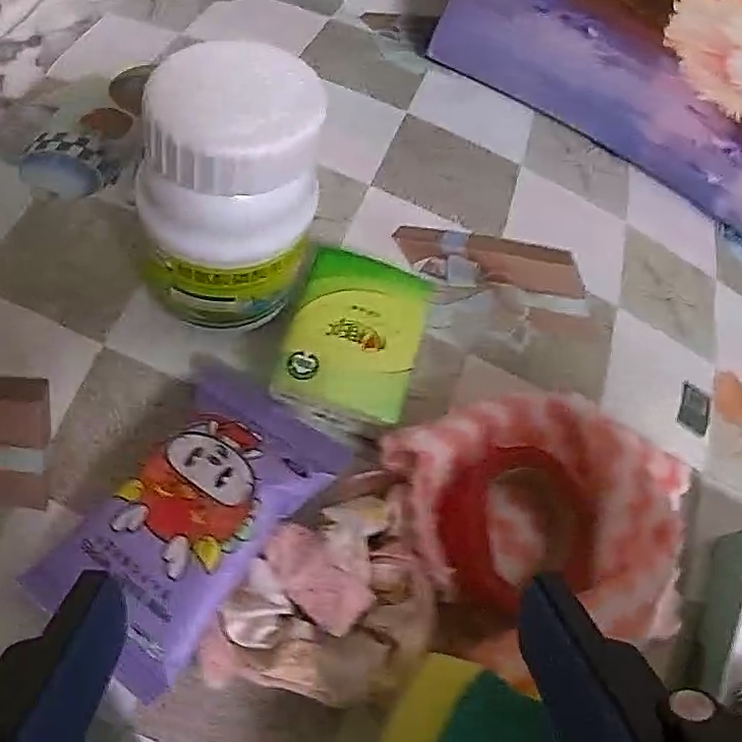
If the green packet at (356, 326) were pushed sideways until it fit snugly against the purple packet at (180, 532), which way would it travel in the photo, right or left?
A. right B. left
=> B
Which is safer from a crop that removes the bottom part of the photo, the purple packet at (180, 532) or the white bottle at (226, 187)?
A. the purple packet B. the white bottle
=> B
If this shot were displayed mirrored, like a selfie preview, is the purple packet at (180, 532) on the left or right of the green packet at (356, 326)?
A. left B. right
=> B
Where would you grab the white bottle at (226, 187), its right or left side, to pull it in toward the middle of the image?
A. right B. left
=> A
